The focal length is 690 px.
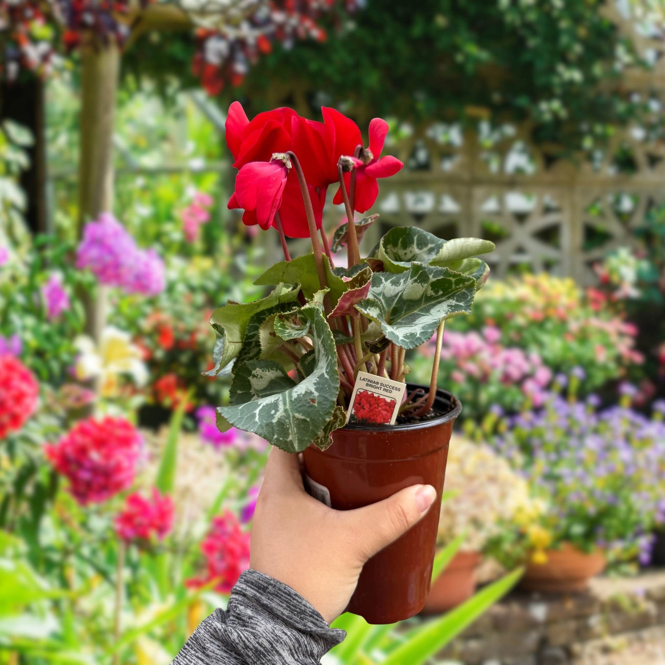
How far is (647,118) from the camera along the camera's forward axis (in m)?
4.59

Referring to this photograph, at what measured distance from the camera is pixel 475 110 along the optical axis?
4402 millimetres

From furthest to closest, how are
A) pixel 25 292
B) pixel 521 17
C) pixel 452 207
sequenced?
pixel 452 207, pixel 521 17, pixel 25 292

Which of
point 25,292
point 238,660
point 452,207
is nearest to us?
point 238,660

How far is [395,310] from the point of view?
2.27 ft

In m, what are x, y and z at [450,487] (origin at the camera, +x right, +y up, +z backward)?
(0.43, -0.56, -2.51)

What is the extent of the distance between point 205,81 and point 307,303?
5.57ft

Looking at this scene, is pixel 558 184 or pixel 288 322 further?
pixel 558 184

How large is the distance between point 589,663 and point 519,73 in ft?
10.9

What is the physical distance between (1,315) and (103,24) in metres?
0.86

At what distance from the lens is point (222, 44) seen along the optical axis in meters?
2.07

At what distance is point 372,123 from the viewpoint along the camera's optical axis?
70 cm

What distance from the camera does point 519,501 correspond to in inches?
98.1

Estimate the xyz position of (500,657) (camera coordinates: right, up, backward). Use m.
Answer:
(0.62, -1.21, -2.56)

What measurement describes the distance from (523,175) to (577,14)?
1.01m

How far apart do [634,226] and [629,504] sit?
263 cm

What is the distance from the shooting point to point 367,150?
0.69m

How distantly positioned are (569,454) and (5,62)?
2788mm

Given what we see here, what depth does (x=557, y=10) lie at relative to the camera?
13.2ft

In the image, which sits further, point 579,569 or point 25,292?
point 579,569

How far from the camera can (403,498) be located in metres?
0.69

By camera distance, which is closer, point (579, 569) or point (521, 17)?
point (579, 569)

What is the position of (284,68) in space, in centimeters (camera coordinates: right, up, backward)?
(-28, 153, -399)
